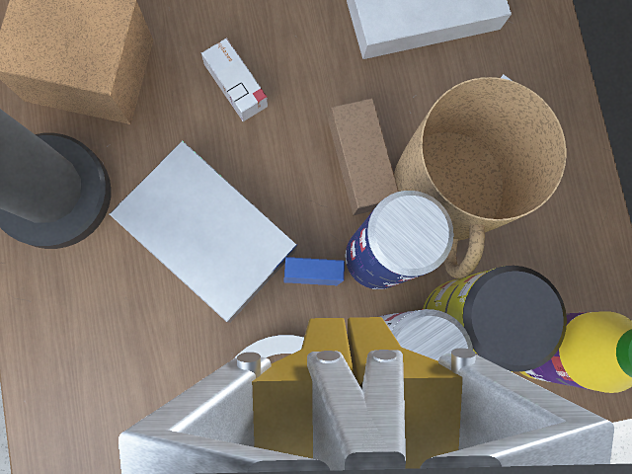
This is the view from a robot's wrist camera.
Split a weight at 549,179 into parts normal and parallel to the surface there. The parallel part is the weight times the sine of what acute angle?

approximately 90 degrees

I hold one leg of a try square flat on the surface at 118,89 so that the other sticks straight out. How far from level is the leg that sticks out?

approximately 0 degrees

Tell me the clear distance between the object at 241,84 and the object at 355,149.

approximately 0.052 m

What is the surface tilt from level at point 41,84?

approximately 89 degrees

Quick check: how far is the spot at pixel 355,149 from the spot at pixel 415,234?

approximately 0.132 m

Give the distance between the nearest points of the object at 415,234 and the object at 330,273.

approximately 0.007 m

